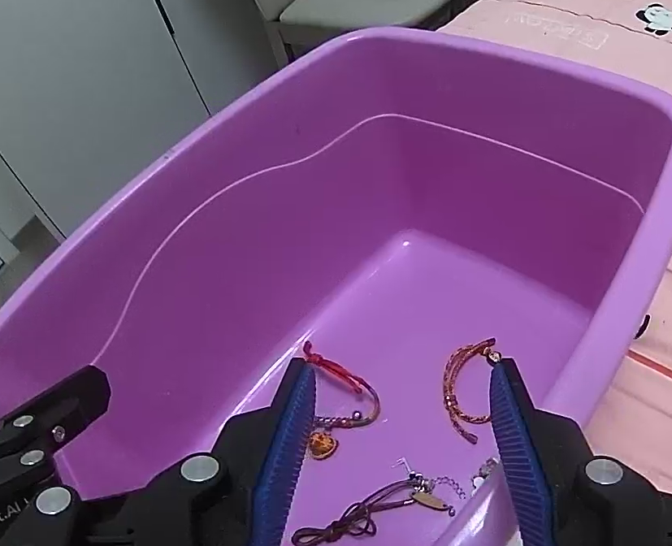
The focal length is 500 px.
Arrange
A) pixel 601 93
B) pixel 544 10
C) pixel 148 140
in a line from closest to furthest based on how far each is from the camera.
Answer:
1. pixel 601 93
2. pixel 544 10
3. pixel 148 140

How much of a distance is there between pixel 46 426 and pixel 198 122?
1269mm

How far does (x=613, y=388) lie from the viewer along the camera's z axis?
29.8 centimetres

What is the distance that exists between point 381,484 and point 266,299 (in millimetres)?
155

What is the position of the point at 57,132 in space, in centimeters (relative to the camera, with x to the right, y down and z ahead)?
(-67.7, -32.3, 102.9)

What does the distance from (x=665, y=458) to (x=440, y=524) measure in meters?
0.153

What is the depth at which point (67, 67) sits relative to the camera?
96.5 cm

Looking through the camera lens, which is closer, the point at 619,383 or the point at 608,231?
the point at 608,231

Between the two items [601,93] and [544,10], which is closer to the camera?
[601,93]

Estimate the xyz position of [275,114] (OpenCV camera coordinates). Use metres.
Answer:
(-0.041, -0.102, 0.311)

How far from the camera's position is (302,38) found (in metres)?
1.024

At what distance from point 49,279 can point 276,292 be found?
0.561 feet

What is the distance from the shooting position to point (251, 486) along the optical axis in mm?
82

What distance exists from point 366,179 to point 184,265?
157mm

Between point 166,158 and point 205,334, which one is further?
point 205,334

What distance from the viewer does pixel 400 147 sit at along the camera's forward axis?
1.221 ft

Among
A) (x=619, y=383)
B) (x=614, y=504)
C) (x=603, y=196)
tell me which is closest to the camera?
(x=614, y=504)

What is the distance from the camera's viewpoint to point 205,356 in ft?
1.124

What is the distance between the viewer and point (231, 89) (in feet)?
4.247

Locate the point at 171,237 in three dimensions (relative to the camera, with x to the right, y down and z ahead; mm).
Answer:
(-101, -21, 293)

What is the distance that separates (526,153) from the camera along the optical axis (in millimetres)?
294

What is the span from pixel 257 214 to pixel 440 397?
17.7 centimetres

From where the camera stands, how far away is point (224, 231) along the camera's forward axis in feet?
1.047
